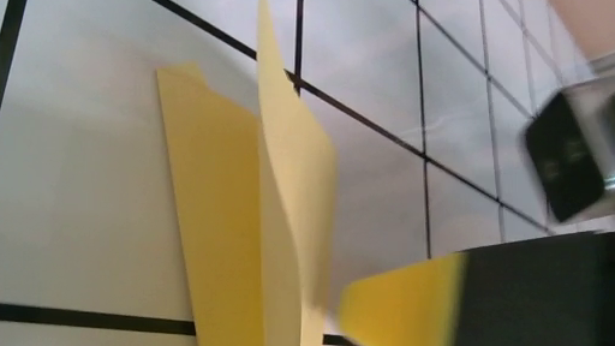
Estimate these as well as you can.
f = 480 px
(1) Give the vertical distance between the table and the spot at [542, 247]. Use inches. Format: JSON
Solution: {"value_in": 3.2}
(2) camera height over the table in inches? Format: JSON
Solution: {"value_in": 4.7}
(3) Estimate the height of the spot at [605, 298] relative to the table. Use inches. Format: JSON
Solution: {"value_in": 3.6}
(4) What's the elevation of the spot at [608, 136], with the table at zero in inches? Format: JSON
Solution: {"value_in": 3.7}
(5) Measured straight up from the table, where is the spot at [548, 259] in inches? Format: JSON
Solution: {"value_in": 3.2}
